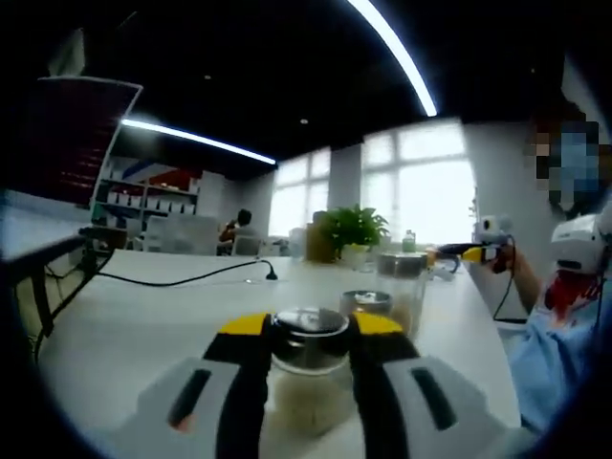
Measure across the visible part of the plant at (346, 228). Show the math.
Physical size ≈ 38.3 cm
Edges: (323, 234), (384, 220)
Size in the image = √((384 − 323)² + (234 − 220)²) = 63 px
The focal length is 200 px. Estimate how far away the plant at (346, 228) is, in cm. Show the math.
Depth = focal length × physical size / size in the image = 200 × 38.3 / 63 = 121.6 cm
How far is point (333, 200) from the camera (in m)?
3.393
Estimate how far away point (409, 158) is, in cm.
251.3
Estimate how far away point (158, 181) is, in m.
3.744
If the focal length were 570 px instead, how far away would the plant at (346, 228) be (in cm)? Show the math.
Depth = focal length × physical size / size in the image = 570 × 38.3 / 63 = 346.5 cm
